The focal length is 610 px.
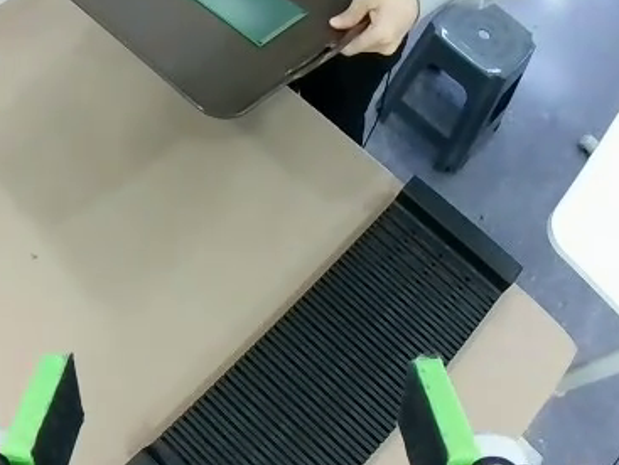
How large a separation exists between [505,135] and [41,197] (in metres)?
1.626

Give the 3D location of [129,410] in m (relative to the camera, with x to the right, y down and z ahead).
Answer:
(-0.196, 0.200, 0.632)

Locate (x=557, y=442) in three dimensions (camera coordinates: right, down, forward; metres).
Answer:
(0.729, 0.605, 1.589)

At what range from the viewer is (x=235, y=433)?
62.3 centimetres

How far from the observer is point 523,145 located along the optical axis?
1.957m

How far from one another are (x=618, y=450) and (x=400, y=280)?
1.360 meters

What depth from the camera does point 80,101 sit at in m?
0.770

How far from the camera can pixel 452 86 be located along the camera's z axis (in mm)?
1912

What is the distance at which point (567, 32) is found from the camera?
2206 mm

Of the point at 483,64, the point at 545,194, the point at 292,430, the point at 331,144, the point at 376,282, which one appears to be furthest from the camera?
the point at 545,194

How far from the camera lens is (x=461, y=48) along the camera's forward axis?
154.3 centimetres

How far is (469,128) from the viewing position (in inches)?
66.44

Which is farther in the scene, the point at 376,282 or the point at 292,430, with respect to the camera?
the point at 376,282

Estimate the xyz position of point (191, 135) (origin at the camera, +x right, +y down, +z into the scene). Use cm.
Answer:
(-15.4, -12.7, 77.5)

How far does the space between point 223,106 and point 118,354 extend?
1.014 feet

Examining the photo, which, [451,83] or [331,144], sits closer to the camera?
[331,144]

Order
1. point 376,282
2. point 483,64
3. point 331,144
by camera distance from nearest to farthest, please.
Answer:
point 376,282 < point 331,144 < point 483,64

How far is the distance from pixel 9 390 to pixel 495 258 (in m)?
0.599

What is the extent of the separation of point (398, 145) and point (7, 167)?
1.350m

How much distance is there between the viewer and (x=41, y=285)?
0.668 meters

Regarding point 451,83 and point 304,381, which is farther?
point 451,83

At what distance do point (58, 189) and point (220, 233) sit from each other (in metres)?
0.216

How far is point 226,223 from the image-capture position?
734 millimetres
